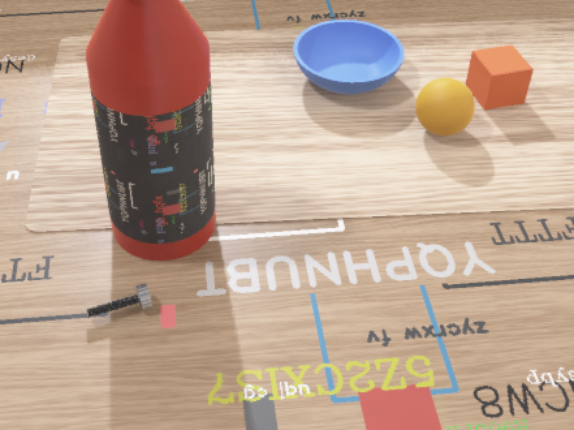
[INFO] the ball @ (445, 106) distance to camera: 56 centimeters
[INFO] the spot at pixel (99, 85) distance to camera: 42 centimeters
[INFO] the bottle @ (152, 108) distance to camera: 42 centimeters
[INFO] the bowl @ (348, 55) distance to camera: 65 centimeters
[INFO] the cube @ (499, 77) distance to camera: 59 centimeters
[INFO] the spot at pixel (203, 171) distance to camera: 47 centimeters
